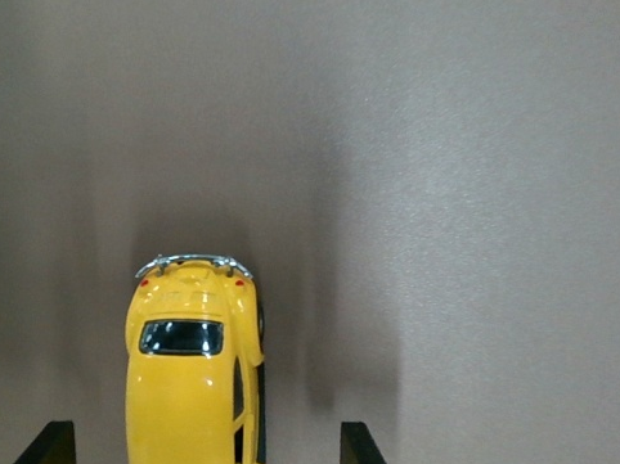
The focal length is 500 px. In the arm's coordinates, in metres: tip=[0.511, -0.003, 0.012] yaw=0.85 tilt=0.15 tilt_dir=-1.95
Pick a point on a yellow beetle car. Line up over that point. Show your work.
Yellow beetle car: at (197, 444)
Going straight down, the gripper lands at: (208, 435)
Gap right in the picture ≈ 0.000 m
Gap up in the picture ≈ 0.005 m
Picture right, in the arm's axes = (cos(yaw), sin(yaw)) = (cos(0.85), sin(0.85)) = (0.660, 0.751)
Picture up, in the arm's axes = (-sin(yaw), cos(yaw)) = (-0.751, 0.660)
Move = gap right · picture right + gap up · picture up = 0.000 · (0.660, 0.751) + 0.005 · (-0.751, 0.660) = (-0.004, 0.003) m
Goal = tip + move = (0.511, -0.003) + (-0.004, 0.003) = (0.507, 0.000) m
Distance to move = √((-0.004)² + 0.003²) = 0.005 m
Lined up already (within 0.02 m)? 0.005 < 0.02, so yes
